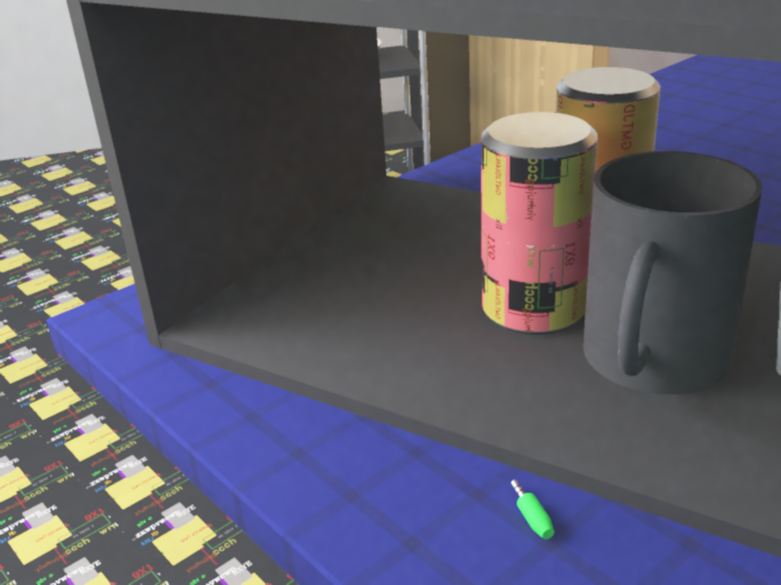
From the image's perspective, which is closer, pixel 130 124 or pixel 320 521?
pixel 320 521

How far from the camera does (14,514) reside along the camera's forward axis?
1.390 metres

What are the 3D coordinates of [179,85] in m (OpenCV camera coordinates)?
(-0.128, -0.126, 0.527)

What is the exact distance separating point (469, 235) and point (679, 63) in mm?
523

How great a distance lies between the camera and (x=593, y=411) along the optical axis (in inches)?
18.37

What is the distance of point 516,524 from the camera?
414mm

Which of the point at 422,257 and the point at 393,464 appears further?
the point at 422,257

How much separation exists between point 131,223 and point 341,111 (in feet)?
0.739

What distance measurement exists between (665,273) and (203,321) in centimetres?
29.5

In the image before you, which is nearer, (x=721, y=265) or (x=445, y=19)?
(x=445, y=19)

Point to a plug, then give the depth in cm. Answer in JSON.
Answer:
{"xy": [533, 512], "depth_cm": 40.8}

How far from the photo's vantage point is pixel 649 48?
1.026 ft

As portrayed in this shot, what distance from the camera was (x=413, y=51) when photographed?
83.45 inches

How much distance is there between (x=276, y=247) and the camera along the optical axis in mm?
649

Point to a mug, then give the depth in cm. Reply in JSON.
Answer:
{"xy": [681, 268], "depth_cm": 43.6}

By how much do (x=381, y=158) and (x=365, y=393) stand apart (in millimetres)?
311

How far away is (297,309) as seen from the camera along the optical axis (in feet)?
1.893

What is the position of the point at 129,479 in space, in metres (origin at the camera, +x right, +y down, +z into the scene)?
(-0.435, 0.312, 1.445)

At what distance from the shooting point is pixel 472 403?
479mm
